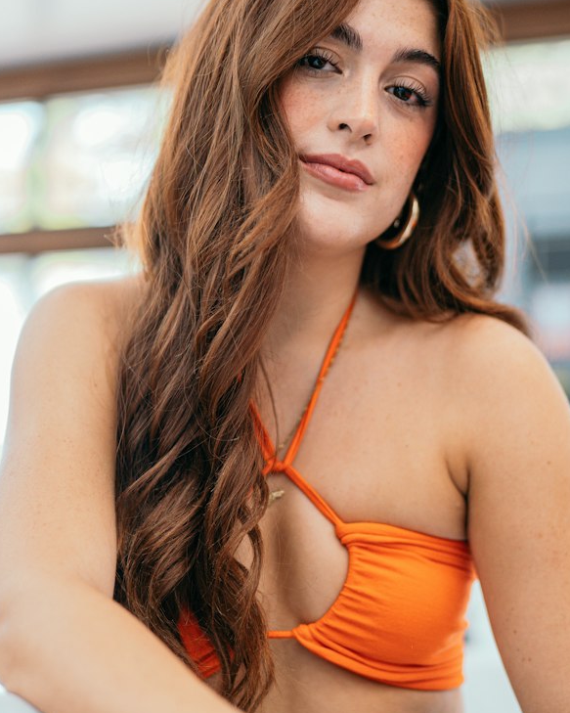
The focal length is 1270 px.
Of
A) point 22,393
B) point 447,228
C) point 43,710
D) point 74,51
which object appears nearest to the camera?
point 43,710

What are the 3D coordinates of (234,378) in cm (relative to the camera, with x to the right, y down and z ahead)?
(-5, 2, 125)

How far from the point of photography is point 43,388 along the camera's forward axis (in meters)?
1.18

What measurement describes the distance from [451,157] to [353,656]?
1.90ft

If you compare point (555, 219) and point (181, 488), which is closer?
point (181, 488)

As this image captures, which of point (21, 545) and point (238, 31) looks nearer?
point (21, 545)

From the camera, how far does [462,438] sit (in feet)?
4.30

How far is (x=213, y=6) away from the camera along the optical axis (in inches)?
53.6

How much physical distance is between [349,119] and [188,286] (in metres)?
0.24

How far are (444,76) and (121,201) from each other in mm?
721

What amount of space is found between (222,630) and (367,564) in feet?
0.52

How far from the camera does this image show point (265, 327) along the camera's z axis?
1273 mm

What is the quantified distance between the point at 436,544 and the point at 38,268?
17.5 ft

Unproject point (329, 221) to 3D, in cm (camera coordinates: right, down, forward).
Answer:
(5, -14, 131)

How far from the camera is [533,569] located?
1.25m

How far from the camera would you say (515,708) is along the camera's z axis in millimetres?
2340

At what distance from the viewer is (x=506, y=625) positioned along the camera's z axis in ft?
4.14

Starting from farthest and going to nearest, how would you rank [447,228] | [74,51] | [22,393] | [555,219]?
[74,51]
[555,219]
[447,228]
[22,393]

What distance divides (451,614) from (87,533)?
42cm

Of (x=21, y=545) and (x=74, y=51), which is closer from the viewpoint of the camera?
(x=21, y=545)

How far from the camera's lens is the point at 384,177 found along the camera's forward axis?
4.36 feet

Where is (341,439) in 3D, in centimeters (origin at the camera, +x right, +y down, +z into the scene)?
(6, 9, 134)

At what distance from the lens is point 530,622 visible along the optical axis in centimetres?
124
